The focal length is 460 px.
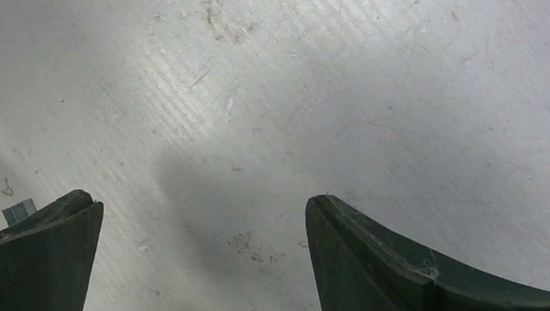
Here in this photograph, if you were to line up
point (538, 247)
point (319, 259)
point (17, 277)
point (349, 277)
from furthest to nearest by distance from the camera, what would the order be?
point (538, 247) > point (319, 259) > point (349, 277) > point (17, 277)

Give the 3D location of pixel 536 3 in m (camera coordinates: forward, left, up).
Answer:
(0.148, -0.078, 0.046)

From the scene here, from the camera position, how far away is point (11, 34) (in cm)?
17.6

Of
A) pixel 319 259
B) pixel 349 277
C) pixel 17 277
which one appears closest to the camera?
pixel 17 277

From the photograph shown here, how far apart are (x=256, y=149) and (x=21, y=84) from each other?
103mm

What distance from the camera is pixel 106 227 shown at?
0.18 m

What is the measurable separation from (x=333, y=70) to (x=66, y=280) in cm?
10.7

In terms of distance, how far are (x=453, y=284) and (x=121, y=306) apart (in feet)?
0.50

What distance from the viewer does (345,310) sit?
0.12 metres

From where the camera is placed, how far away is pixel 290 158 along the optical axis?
168 millimetres

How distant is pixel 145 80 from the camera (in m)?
0.17

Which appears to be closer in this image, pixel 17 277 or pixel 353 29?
pixel 17 277

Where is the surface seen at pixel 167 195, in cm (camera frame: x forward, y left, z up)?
(17.8, 4.2, -1.6)

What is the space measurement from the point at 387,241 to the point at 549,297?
34 millimetres

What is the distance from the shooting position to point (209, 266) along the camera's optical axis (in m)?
0.18

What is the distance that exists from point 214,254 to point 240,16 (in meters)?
0.09

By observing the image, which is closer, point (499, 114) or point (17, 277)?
point (17, 277)

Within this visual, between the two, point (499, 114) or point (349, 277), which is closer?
point (349, 277)

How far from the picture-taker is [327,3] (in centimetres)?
15.6

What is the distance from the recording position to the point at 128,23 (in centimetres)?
16.8

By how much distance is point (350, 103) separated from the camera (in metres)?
0.16

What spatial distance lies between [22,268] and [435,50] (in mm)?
134

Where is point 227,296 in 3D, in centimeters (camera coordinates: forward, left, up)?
(18.1, 1.9, -5.6)
